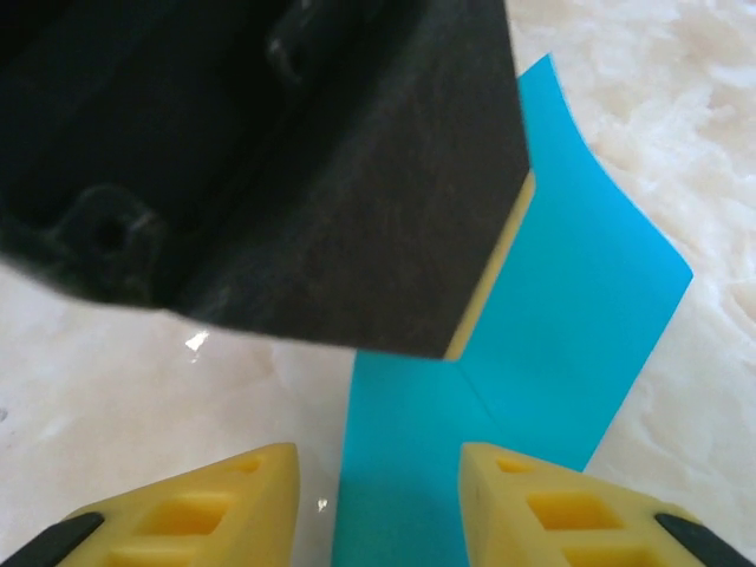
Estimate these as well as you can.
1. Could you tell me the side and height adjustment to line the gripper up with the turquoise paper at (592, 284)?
0.073 meters to the right, then 0.005 meters up
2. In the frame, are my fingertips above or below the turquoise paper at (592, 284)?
below
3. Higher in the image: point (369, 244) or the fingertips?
point (369, 244)
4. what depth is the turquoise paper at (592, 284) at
roughly 0.159 meters
